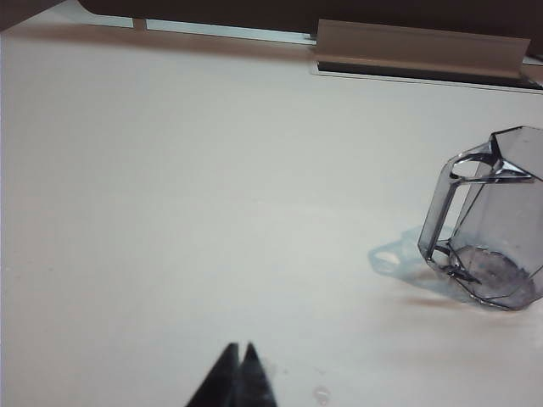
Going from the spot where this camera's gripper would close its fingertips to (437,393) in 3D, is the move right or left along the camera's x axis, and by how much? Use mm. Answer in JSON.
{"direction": "right", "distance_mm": 97}

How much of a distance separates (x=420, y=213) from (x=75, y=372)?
0.28 metres

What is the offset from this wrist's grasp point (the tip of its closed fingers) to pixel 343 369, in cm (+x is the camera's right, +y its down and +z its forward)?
(4.6, 5.7, 12.7)

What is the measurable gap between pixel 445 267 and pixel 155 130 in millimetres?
321

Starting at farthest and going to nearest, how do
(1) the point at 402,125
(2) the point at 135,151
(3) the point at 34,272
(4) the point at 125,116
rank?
(1) the point at 402,125 > (4) the point at 125,116 > (2) the point at 135,151 > (3) the point at 34,272

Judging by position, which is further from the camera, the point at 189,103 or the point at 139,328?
the point at 189,103

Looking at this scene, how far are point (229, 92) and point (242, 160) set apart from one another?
169mm

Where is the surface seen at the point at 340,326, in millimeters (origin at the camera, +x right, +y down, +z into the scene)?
(39, 77, 244)

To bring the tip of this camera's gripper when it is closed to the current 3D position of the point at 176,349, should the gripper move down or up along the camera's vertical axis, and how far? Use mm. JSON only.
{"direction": "down", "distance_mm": 46}

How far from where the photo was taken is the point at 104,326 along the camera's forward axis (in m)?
0.23

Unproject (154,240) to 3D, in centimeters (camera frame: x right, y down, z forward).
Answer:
(-9.3, 2.7, 29.1)

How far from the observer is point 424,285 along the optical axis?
27.7cm

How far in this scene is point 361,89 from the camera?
1.867ft

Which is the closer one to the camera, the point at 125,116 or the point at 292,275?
the point at 292,275

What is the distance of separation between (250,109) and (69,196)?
0.787 ft

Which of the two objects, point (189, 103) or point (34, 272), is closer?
point (34, 272)

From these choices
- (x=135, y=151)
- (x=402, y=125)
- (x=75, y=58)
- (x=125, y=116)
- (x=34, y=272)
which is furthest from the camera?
(x=75, y=58)

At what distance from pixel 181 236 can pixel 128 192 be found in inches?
2.94

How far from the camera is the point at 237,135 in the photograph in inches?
16.93

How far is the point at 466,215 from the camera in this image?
0.836 feet

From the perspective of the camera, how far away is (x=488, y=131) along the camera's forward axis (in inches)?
19.29

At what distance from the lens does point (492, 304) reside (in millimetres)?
264

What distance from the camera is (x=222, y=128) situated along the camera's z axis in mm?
438

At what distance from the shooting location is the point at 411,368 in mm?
225

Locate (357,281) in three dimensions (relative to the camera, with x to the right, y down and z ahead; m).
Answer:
(0.056, 0.055, 0.274)

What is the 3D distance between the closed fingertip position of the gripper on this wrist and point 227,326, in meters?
0.15

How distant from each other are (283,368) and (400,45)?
0.61 m
